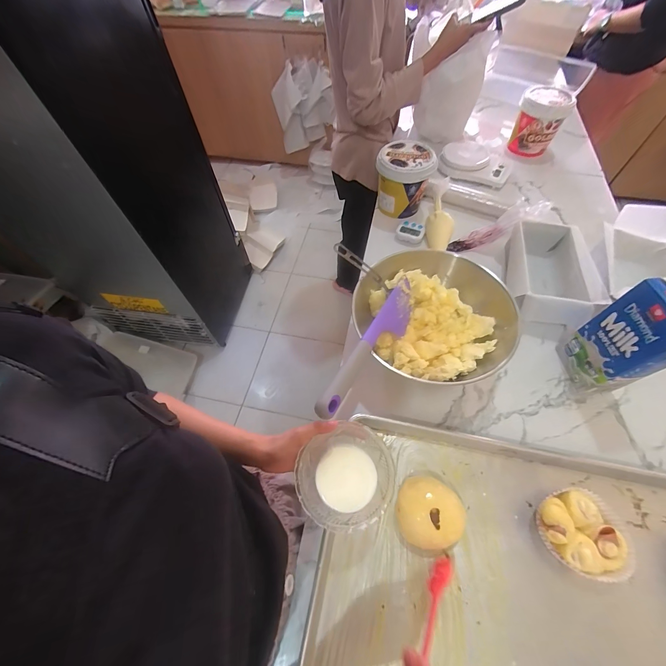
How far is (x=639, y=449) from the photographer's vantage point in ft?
1.520

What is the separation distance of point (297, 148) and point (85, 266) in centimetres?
144.4

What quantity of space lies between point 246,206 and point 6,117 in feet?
4.009

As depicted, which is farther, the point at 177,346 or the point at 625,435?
the point at 177,346

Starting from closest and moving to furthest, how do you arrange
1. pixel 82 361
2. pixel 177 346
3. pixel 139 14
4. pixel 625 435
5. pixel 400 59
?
pixel 82 361, pixel 625 435, pixel 400 59, pixel 139 14, pixel 177 346

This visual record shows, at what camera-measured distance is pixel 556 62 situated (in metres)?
1.181

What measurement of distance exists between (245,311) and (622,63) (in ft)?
6.295

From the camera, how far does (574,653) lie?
355 mm

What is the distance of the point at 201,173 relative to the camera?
1.236 metres

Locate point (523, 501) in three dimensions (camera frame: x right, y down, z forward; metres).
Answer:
(0.275, 0.243, 0.430)

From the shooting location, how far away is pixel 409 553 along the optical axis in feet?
1.321

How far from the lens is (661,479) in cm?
42.3

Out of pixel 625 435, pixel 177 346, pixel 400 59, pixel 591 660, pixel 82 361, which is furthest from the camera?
pixel 177 346

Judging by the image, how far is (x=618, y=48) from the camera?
1.162 meters

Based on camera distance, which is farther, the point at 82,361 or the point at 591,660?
the point at 591,660

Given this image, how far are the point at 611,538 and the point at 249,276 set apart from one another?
1568 millimetres

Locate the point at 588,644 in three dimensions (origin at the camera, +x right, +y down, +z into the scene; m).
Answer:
(0.308, 0.374, 0.358)

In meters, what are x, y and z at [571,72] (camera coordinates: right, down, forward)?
(0.952, -1.038, 1.186)

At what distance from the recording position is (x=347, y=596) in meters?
0.375

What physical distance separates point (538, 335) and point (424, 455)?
32.1cm

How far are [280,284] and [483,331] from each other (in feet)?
4.277

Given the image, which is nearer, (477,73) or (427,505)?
(427,505)

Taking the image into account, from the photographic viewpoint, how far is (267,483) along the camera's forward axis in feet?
1.376
